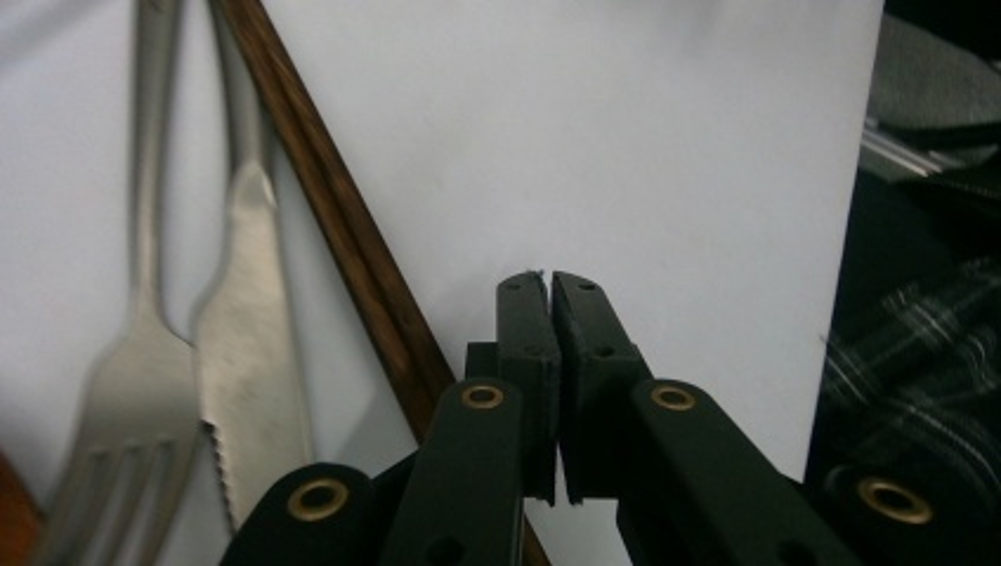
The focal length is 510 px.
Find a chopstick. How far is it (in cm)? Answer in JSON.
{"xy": [414, 366], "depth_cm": 11.4}
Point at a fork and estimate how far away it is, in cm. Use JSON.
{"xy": [126, 472], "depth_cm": 10.2}
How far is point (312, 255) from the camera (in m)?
0.131
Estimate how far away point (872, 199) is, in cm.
30.6
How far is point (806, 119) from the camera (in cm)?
18.2
